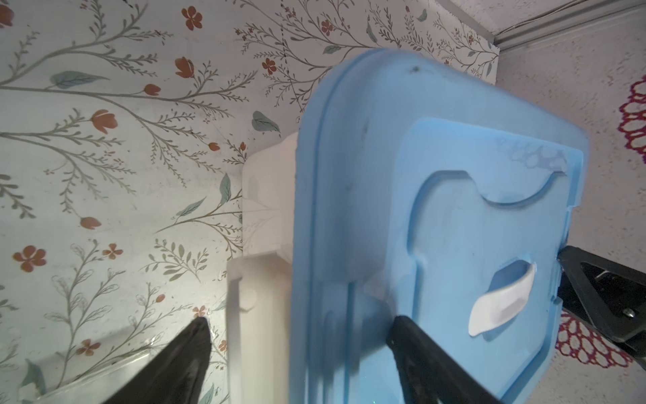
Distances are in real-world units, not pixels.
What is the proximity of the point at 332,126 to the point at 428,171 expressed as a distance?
2.02 inches

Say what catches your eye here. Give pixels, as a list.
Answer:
- white side latch [258, 315]

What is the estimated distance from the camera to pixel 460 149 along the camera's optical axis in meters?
0.10

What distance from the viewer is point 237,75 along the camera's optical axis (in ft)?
0.72

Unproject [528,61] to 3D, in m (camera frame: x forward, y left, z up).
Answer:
(0.494, -0.492, 0.283)

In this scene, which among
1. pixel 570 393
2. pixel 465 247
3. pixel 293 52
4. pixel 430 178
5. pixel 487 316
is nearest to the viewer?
pixel 430 178

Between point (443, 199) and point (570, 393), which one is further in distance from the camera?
point (570, 393)

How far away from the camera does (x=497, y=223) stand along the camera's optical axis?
135 millimetres

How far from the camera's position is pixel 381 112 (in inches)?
2.75

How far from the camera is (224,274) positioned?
0.776 ft

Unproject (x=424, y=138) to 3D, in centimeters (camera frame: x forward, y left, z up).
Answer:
(8.7, -4.7, 2.2)

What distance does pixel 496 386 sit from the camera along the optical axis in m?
0.18

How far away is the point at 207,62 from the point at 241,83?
0.03m

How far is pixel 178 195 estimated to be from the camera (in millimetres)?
206

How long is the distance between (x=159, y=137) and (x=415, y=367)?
22.4 centimetres

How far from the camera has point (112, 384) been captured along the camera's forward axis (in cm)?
19.7

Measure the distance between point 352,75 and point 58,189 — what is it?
21.9cm

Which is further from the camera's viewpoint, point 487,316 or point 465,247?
point 487,316
